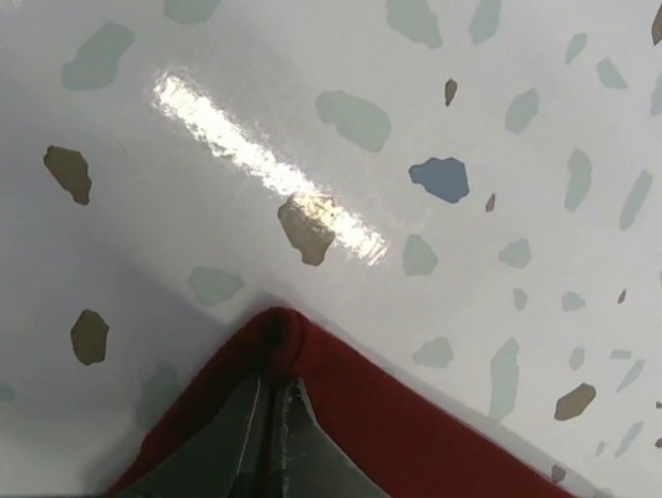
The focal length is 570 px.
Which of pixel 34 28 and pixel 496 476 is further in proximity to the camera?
pixel 496 476

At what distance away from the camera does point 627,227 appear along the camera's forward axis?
0.19 metres

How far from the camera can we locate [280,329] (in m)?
0.15

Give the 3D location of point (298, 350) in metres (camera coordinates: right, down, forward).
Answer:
(-0.008, 0.027, 0.148)

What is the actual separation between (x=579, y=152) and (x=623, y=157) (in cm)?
1.8

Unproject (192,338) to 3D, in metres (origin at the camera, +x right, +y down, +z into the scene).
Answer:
(-0.034, 0.022, 0.137)

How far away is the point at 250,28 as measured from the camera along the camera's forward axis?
0.398 ft

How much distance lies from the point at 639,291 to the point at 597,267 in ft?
0.09

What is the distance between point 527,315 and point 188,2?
13.3 cm

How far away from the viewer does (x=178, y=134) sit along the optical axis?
0.12 m

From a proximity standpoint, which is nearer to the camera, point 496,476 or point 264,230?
point 264,230

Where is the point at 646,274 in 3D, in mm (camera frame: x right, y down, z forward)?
(109, 9, 199)

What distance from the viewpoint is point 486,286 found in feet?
0.56

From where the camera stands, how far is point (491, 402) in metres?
0.19

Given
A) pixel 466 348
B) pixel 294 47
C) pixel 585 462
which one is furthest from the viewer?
pixel 585 462

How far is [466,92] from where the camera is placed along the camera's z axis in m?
0.15

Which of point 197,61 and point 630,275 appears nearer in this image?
point 197,61

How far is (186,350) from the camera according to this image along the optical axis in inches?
5.42

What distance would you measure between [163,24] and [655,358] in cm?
20.6

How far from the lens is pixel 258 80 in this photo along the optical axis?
0.12 metres

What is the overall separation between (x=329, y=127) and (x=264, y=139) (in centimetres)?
1.6

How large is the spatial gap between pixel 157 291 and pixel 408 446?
95 mm

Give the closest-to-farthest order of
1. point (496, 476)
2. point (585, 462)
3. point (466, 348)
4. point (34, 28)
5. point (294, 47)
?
1. point (34, 28)
2. point (294, 47)
3. point (466, 348)
4. point (496, 476)
5. point (585, 462)
